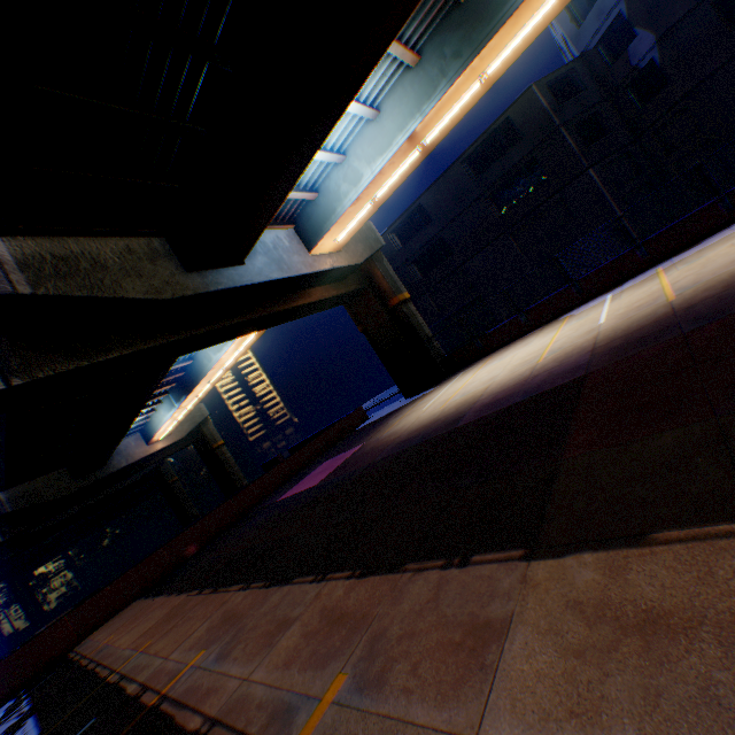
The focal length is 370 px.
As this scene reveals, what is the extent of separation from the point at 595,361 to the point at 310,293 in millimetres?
11851

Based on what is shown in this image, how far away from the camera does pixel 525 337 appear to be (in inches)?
611

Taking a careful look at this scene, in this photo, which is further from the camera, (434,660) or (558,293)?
(558,293)

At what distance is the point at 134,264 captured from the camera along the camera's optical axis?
9875 millimetres

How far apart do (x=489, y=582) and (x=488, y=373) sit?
396 inches

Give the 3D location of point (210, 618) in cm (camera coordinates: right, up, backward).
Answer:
(-273, -437, -640)

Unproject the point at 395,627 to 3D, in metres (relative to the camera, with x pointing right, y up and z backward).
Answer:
(0.25, -2.34, -3.31)

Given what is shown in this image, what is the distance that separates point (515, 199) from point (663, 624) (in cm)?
2733

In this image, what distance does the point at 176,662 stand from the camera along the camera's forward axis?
552 centimetres

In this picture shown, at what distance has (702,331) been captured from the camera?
5328 millimetres

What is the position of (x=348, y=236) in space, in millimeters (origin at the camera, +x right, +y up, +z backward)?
(-806, 5594, -15633)

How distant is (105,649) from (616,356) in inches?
508

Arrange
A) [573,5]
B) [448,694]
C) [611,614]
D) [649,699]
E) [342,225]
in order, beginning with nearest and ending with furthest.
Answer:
1. [649,699]
2. [611,614]
3. [448,694]
4. [342,225]
5. [573,5]

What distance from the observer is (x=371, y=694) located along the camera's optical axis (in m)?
2.77

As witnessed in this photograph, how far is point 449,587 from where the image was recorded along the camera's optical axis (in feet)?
11.1

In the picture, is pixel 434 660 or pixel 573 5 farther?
pixel 573 5

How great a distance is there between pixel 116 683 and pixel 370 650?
231 inches

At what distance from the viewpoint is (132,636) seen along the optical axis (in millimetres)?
8336

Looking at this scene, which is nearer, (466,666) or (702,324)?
(466,666)

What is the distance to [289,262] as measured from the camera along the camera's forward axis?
13961mm

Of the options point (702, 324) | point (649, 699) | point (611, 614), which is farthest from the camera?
point (702, 324)

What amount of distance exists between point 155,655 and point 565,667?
7.15 m

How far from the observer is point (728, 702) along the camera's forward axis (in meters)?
1.58
